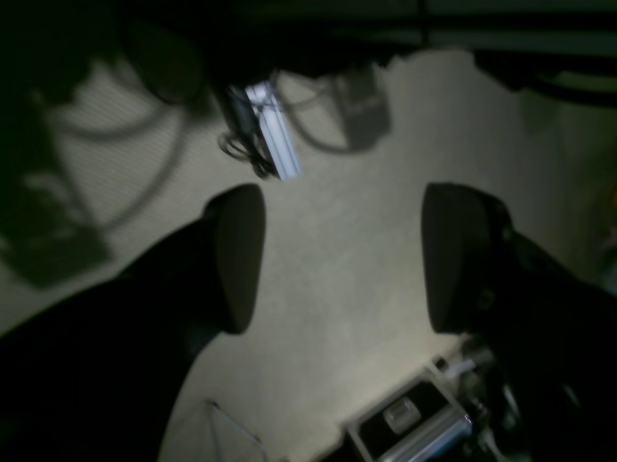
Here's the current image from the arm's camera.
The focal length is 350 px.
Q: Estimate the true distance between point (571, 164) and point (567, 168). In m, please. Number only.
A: 0.011
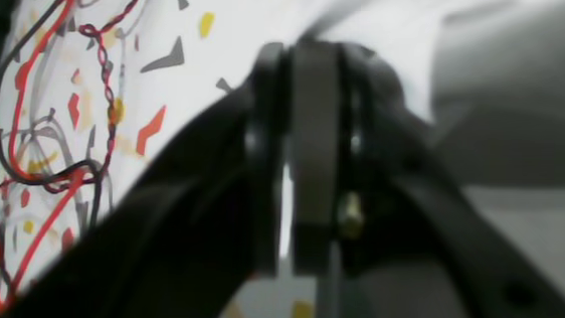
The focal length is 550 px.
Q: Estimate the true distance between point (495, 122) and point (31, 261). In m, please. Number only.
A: 0.208
